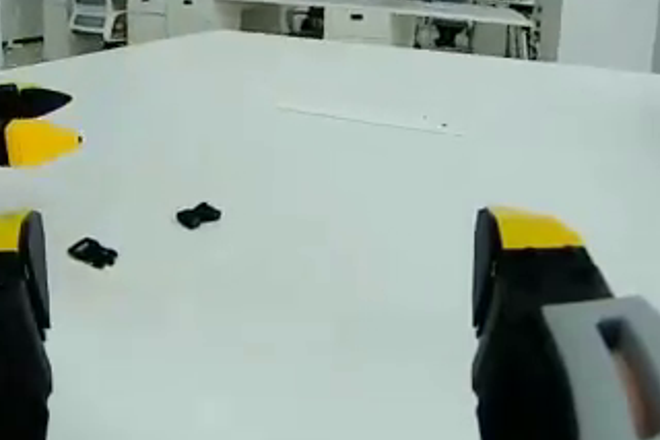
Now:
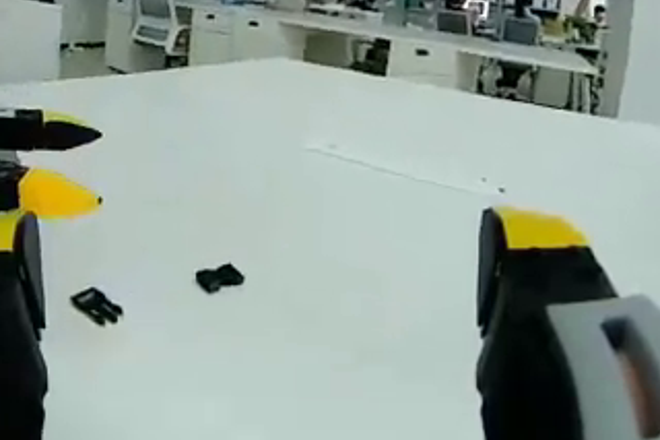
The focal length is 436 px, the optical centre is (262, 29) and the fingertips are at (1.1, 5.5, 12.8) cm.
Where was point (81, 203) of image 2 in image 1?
[63, 143]
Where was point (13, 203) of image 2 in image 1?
[1, 155]
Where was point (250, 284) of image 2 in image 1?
[227, 222]
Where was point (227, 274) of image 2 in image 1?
[205, 212]
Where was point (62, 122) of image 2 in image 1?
[36, 89]
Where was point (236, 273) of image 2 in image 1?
[212, 210]
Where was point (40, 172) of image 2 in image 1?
[23, 122]
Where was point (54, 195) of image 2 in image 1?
[38, 140]
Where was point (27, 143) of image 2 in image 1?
[6, 112]
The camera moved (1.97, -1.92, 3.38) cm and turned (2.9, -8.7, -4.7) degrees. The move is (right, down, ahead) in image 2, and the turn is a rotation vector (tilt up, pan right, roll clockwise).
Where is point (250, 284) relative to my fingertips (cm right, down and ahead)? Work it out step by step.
In image 1: (227, 222)
Lens distortion: too large to triangulate
Depth ≈ 26.7 cm
Right of the camera ≈ -0.9 cm
Down from the camera ≈ 17.8 cm
From the fingertips = (right, down, depth) - fingertips = (-0.9, 17.8, 26.7) - (1.1, 5.5, 12.8) = (-2.0, 12.3, 13.9) cm
Between the fingers? no
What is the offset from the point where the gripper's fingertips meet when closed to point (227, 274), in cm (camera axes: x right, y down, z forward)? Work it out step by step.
In image 1: (205, 212)
Lens distortion: too large to triangulate
Depth ≈ 26.8 cm
Right of the camera ≈ -2.4 cm
Down from the camera ≈ 17.0 cm
From the fingertips = (right, down, depth) - fingertips = (-2.4, 17.0, 26.8) - (1.1, 5.5, 12.8) = (-3.5, 11.5, 14.0) cm
Between the fingers? no
